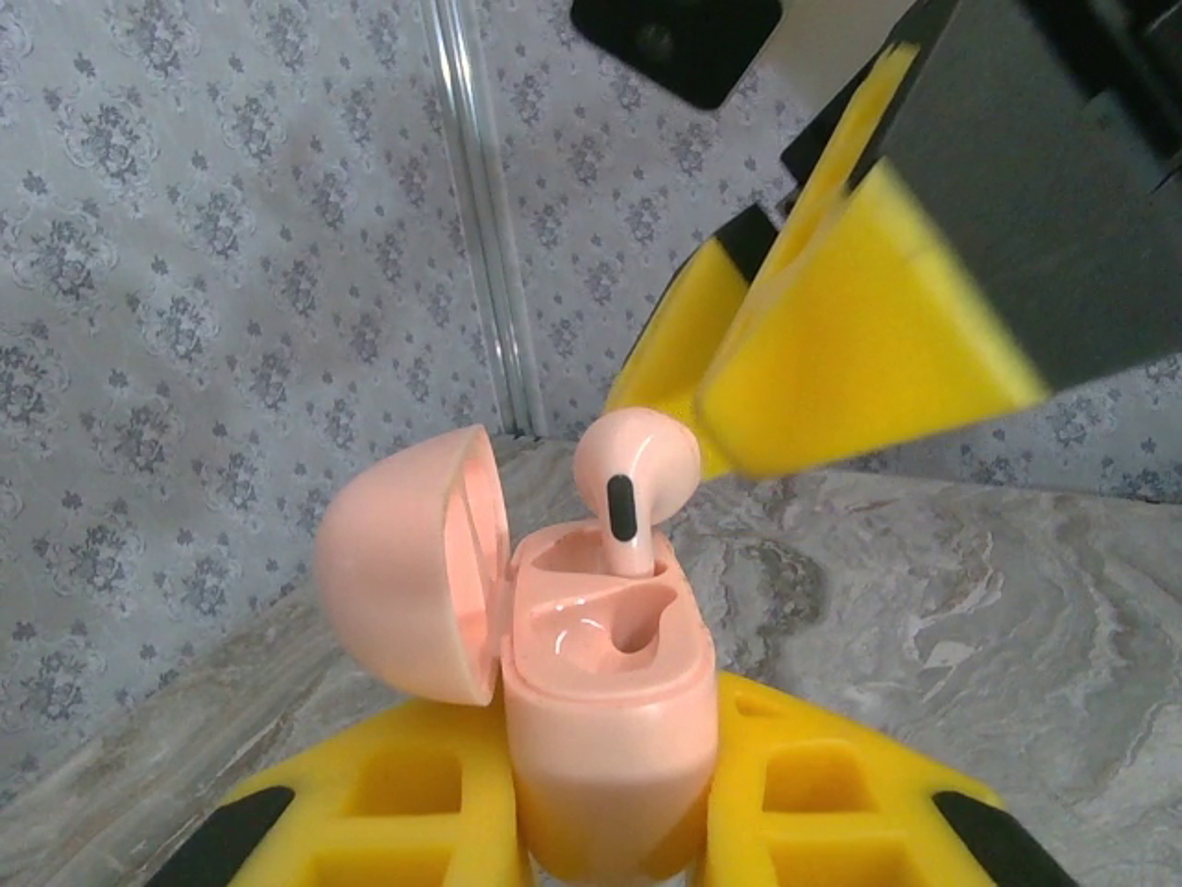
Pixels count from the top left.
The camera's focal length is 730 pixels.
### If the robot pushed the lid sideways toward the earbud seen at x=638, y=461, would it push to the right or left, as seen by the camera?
right

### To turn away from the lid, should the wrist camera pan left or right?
right

